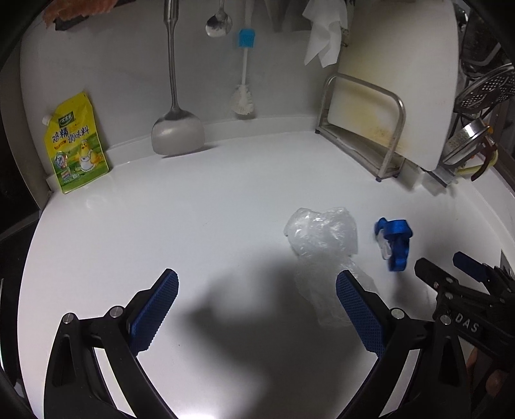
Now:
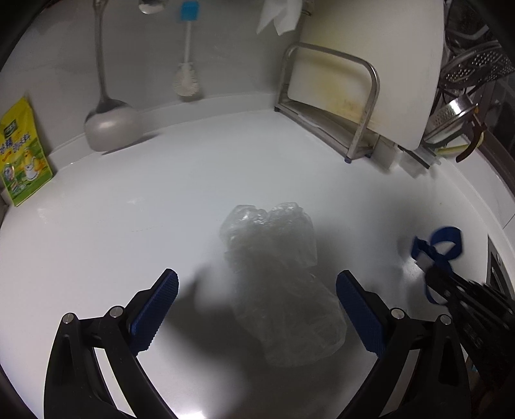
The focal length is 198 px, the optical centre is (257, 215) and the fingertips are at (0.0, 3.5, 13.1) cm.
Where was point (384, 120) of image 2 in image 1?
[408, 144]
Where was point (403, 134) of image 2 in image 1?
[423, 157]
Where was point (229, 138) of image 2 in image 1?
[281, 155]
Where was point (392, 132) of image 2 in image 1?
[415, 156]
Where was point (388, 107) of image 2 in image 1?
[411, 133]
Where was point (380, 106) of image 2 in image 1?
[405, 133]
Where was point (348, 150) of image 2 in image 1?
[379, 170]
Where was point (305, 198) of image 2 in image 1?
[346, 208]
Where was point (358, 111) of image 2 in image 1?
[387, 137]
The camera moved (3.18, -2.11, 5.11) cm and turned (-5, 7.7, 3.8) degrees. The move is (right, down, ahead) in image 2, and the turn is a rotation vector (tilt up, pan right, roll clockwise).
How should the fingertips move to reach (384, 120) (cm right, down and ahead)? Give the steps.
Same point in image 1: (408, 144)
Lens distortion: too large to triangulate
Estimated depth ~ 21.3 cm
Right of the camera ~ 18.0 cm
Down from the camera ~ -13.5 cm
Offset = (right, down, depth) - fingertips = (18.0, -13.5, 21.3) - (0.0, 3.5, 13.1) = (18.0, -17.0, 8.2) cm
Would the fingertips close on that exact spot? no
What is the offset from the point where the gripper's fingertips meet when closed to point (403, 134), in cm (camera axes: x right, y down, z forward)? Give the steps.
Same point in image 1: (423, 157)
Lens distortion: too large to triangulate
Estimated depth ~ 20.0 cm
Right of the camera ~ 20.1 cm
Down from the camera ~ -11.1 cm
Offset = (right, down, depth) - fingertips = (20.1, -11.1, 20.0) - (0.0, 3.5, 13.1) = (20.1, -14.6, 6.9) cm
Would the fingertips close on that exact spot? no
